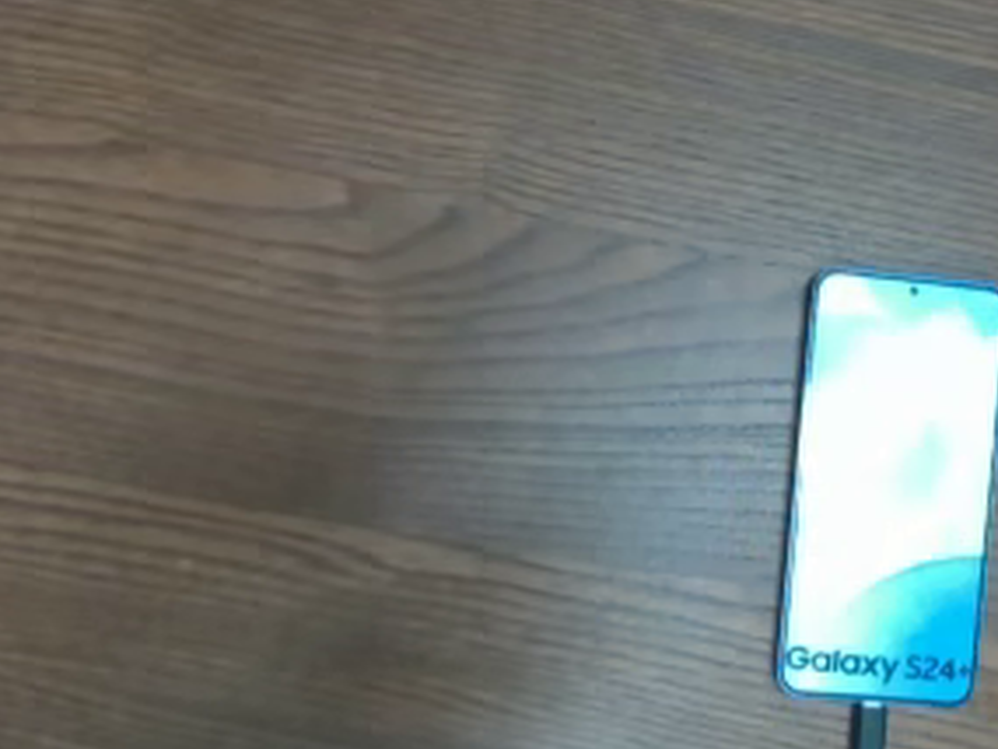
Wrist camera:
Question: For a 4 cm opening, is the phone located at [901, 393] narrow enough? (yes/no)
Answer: No.

